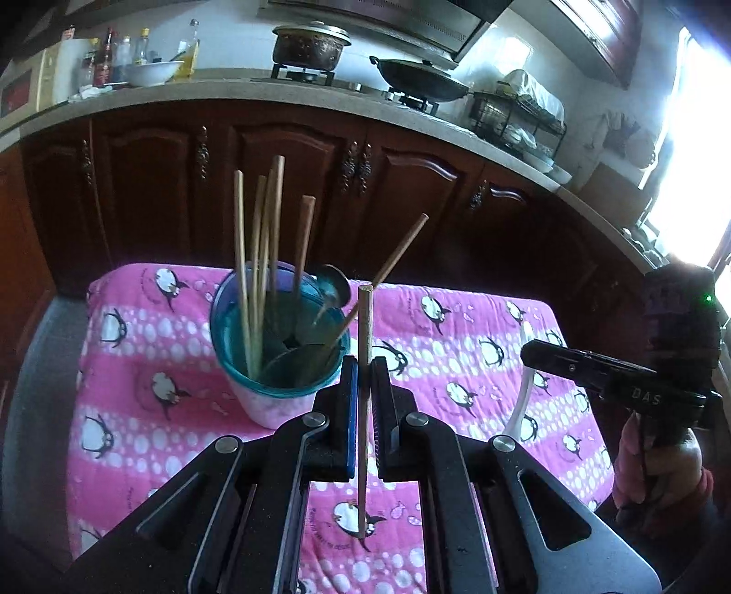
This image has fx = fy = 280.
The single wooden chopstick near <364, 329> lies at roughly 0.11 metres from the camera.
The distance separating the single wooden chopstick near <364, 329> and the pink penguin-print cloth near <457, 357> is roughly 0.35 metres.
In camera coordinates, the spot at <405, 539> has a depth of 0.21 metres.
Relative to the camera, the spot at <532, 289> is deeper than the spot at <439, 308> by 0.58 metres.
